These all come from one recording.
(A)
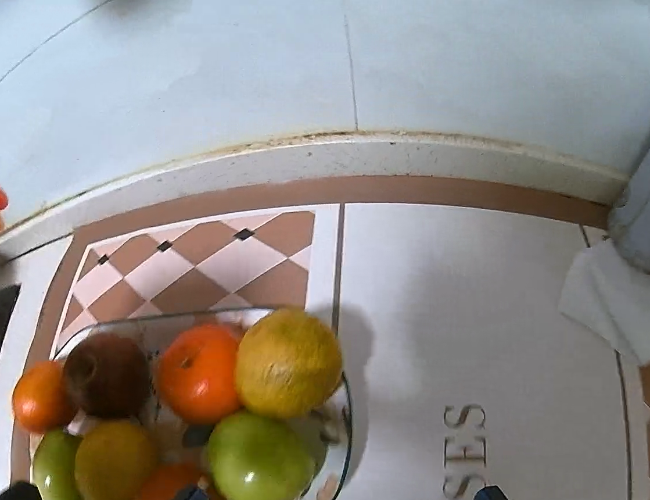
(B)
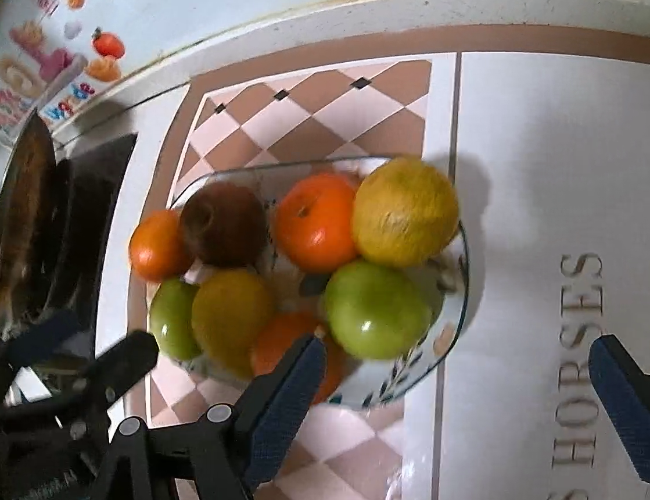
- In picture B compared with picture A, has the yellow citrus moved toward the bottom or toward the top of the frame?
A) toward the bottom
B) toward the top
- B
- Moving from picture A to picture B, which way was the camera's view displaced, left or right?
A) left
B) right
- A
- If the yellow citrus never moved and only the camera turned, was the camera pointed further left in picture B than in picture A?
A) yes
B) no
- A
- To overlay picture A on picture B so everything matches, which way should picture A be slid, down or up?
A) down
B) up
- B
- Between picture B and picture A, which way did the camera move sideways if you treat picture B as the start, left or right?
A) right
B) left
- A
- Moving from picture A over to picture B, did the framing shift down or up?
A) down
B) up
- A
